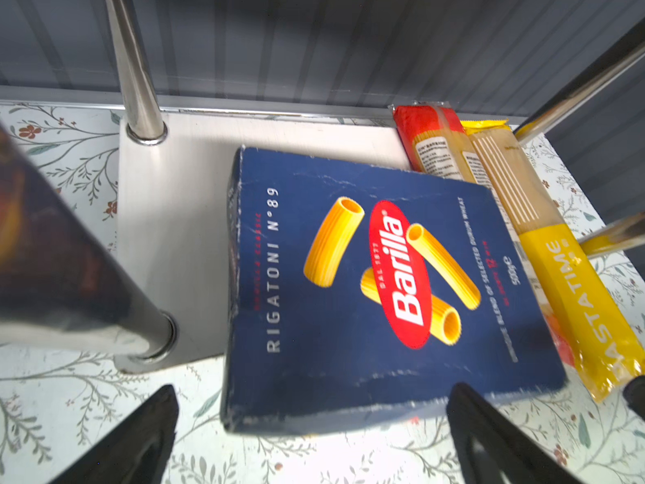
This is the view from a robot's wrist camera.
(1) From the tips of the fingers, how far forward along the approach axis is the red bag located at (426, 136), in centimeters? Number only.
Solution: 25.9
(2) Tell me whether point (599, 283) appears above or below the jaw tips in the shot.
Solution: Above
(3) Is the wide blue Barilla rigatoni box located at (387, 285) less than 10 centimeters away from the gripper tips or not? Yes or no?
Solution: Yes
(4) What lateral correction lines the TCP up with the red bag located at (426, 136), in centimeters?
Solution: right: 12.9
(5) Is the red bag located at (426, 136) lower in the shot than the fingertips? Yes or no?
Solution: No
